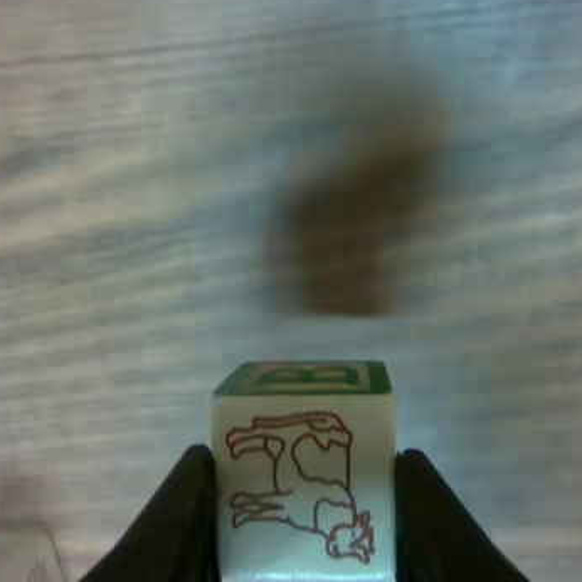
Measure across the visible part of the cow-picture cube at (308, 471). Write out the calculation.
Actual size ≈ 2.7 cm
Edge pixels: (217, 471), (392, 471)
Size in the image = 392 − 217 = 175 px
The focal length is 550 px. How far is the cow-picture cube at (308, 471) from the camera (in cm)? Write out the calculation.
Distance = focal length × actual size / size in the image = 550 × 2.7 / 175 = 8.5 cm
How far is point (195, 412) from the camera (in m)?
0.15
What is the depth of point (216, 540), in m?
0.08
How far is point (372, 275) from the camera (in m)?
0.14
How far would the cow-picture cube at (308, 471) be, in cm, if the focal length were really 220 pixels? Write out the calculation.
Distance = focal length × actual size / size in the image = 220 × 2.7 / 175 = 3.4 cm
